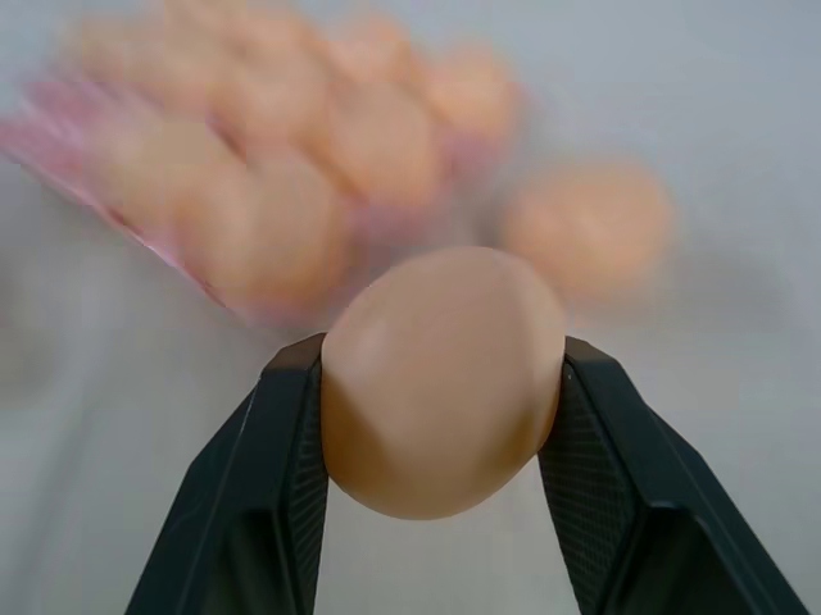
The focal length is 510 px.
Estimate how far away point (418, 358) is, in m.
0.08
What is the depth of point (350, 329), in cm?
8.1
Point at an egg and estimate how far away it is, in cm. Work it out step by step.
Position in the image: (443, 355)
Edges: (321, 382), (558, 382)
Span in pixels = 558 - 321 = 237 px
Physical span ~ 3.7 cm
Distance from the camera = focal length * physical span / span in pixels = 510 * 3.7 / 237 = 8.0 cm
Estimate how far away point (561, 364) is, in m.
0.08
